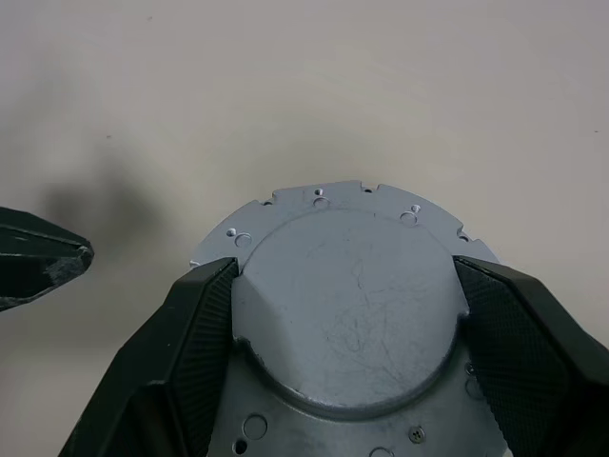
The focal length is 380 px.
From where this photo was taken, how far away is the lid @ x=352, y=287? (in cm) 9.2 centimeters
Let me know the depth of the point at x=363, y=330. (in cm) 8.5 centimeters
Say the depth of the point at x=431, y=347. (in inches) 3.3 inches
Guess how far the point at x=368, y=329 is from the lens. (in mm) 85 millimeters
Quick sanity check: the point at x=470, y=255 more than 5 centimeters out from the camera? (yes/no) yes
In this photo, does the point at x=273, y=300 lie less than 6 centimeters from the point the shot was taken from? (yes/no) no
